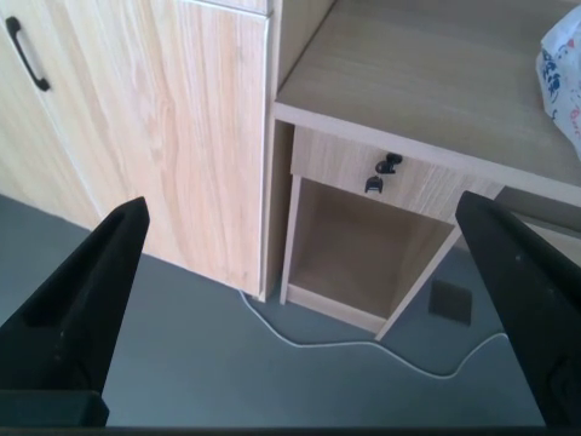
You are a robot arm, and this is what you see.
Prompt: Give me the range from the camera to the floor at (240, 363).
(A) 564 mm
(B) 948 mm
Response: B

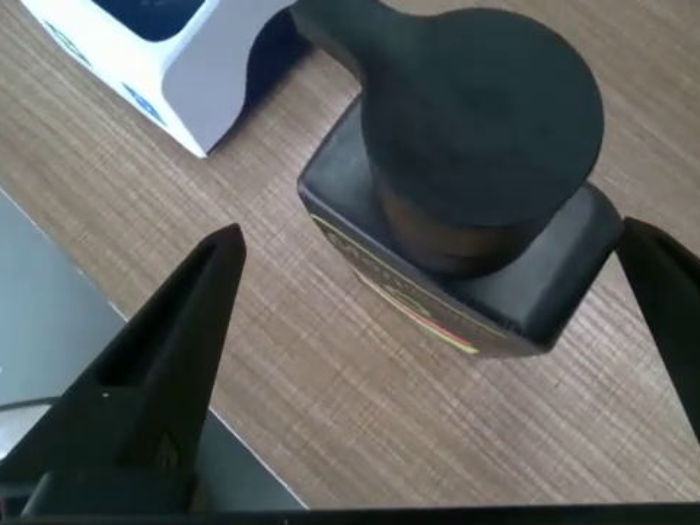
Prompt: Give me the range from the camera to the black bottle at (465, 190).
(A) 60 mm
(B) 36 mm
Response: A

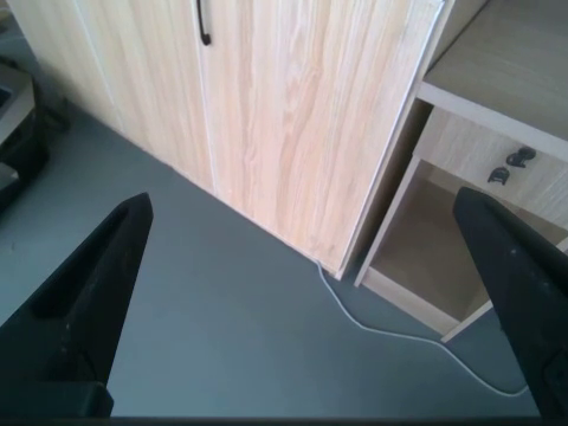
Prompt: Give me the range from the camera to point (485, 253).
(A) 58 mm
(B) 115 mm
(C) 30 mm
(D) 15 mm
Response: B

